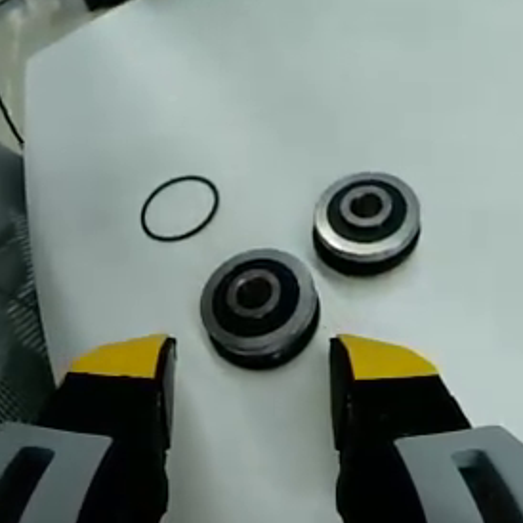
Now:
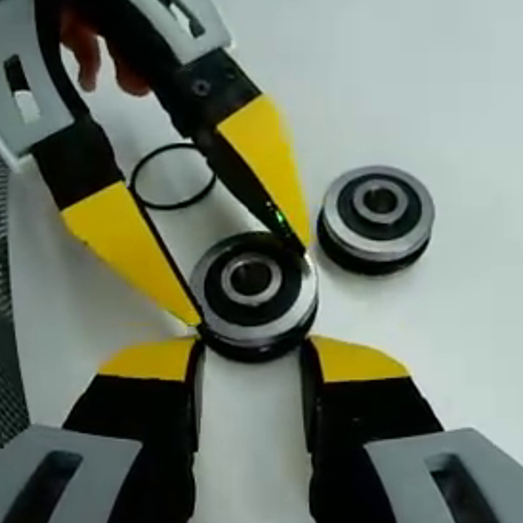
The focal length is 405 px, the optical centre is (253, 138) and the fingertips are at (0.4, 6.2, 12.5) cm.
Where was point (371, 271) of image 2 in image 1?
[364, 273]
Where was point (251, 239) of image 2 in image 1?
[250, 257]
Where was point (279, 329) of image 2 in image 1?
[284, 336]
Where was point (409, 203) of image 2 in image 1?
[394, 204]
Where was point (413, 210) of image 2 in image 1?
[398, 210]
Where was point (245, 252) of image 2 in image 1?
[246, 270]
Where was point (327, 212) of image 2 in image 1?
[318, 224]
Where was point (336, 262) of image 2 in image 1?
[333, 268]
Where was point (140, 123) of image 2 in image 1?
[144, 161]
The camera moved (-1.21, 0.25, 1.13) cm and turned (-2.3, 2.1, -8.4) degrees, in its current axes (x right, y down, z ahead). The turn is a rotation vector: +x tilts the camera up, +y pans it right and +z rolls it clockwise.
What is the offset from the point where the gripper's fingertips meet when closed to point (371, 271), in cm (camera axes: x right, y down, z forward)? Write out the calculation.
Same point in image 1: (364, 273)
Lens distortion: noticeable, but triangulation still works here
Corrected for the turn = (364, 273) rotated by (2.3, -2.1, 8.4) degrees = (328, 267)
Parallax in x = 328 - 371 = -43 px
Pixels from centre = 328 - 253 = 75 px
Depth = (focal length × move right - pixels from centre × move ahead) / parallax = (405 × (-1.21) - 75 × 1.13) / (-43) = (-490.05 - 84.75) / (-43) = -574.8 / (-43) = 13.4 cm
Right of the camera ≈ 4.2 cm
Down from the camera ≈ 4.7 cm
From the fingertips = (right, down, depth) - fingertips = (4.2, 4.7, 13.4) - (0.4, 6.2, 12.5) = (3.8, -1.5, 0.9) cm
Between the fingers? maybe
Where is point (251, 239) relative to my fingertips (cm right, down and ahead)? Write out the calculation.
Same point in image 1: (250, 257)
Lens distortion: small
Corrected for the turn = (250, 257) rotated by (2.3, -2.1, 8.4) degrees = (219, 237)
Parallax in x = 219 - 251 = -32 px
Pixels from centre = 219 - 253 = -34 px
Depth = (focal length × move right - pixels from centre × move ahead) / parallax = (405 × (-1.21) - (-34) × 1.13) / (-32) = (-490.05 - (-38.42)) / (-32) = -451.63 / (-32) = 14.1 cm
Right of the camera = (x - centre x) × depth / focal length = (251 - 253) × 14.1 / 405 = -0.1 cm
Down from the camera = (y - centre y) × depth / focal length = (239 - 138) × 14.1 / 405 = 3.5 cm
From the fingertips = (right, down, depth) - fingertips = (-0.1, 3.5, 14.1) - (0.4, 6.2, 12.5) = (-0.5, -2.7, 1.6) cm
Between the fingers? no
